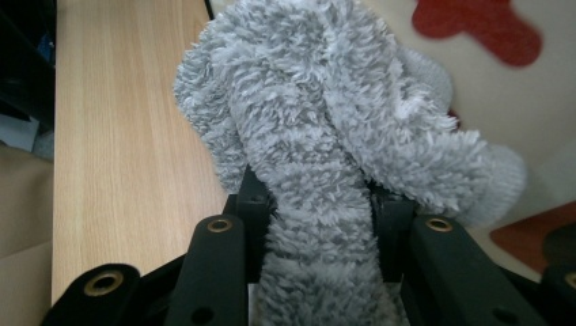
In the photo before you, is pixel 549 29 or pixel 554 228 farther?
pixel 549 29

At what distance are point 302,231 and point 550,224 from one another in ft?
0.342

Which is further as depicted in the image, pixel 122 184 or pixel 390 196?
pixel 122 184

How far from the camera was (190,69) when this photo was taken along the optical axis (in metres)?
0.095

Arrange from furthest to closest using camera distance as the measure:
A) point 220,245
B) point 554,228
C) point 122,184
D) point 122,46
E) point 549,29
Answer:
point 122,46, point 122,184, point 549,29, point 554,228, point 220,245

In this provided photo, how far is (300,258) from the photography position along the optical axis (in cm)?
7.6

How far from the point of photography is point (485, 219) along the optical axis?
8.3 cm

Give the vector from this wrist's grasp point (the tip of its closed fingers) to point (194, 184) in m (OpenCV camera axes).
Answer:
(-0.060, 0.003, 0.052)

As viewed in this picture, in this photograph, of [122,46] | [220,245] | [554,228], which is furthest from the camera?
[122,46]

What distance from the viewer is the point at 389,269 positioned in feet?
0.261

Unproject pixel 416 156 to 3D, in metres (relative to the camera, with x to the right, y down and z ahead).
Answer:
(0.033, -0.002, 0.076)

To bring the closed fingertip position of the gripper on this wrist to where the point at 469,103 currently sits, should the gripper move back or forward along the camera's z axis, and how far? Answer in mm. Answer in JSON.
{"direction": "forward", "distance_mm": 23}

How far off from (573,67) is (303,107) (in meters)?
0.130

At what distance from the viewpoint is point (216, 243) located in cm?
6.6

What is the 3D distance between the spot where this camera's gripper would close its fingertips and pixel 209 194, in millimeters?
69

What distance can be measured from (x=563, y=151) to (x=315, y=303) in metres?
0.121

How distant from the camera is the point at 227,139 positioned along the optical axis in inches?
4.03

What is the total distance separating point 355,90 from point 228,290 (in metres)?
0.057

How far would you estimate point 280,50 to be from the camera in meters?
0.084

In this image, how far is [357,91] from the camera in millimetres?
79

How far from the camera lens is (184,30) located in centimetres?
20.9

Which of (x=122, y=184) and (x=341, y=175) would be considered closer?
(x=341, y=175)

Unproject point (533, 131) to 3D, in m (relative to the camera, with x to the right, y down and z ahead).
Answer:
(0.105, -0.014, 0.124)

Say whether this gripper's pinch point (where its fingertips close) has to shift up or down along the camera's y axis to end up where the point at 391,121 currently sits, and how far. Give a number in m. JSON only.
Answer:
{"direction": "up", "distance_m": 0.019}

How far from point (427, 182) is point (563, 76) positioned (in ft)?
0.346

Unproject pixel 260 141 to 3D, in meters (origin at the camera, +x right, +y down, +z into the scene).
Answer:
(-0.007, -0.006, 0.084)

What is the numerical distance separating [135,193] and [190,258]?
0.441 ft
